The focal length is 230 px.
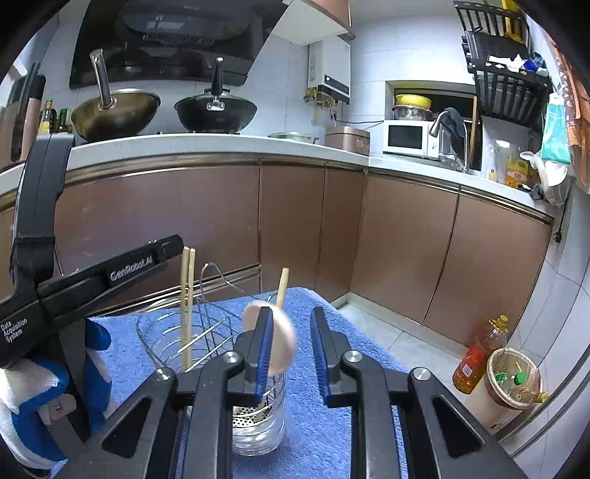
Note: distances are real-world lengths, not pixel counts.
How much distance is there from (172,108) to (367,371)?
117.7 cm

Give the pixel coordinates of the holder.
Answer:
(218, 332)

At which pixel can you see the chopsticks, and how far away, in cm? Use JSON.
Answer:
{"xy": [187, 295], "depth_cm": 21.3}

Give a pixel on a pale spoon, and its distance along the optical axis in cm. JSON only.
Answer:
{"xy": [284, 343], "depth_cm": 12.1}

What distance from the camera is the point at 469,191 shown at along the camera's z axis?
65.1 centimetres

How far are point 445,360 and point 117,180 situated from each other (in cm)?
136.4

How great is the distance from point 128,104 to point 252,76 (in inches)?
33.80

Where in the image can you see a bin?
(513,380)

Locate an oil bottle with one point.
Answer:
(479, 354)

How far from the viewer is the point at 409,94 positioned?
3.912 feet

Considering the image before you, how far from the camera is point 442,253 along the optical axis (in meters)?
0.802

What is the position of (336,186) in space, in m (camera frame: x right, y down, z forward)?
(0.177, -0.278, 0.866)

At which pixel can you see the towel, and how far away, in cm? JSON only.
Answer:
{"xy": [322, 436], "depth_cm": 19.7}

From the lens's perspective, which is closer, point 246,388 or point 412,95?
point 246,388

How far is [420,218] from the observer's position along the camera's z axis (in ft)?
2.777

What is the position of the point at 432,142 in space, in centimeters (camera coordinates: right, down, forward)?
(86.7, -70.3, 106.6)

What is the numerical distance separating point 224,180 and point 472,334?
113.3cm

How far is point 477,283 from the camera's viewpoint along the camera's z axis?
0.696 m

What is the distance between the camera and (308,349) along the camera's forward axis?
1.100 ft

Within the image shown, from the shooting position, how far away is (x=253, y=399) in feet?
0.223

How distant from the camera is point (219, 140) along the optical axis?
1.575 ft

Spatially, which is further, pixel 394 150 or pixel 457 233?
pixel 394 150

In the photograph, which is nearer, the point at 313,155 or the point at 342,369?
the point at 342,369
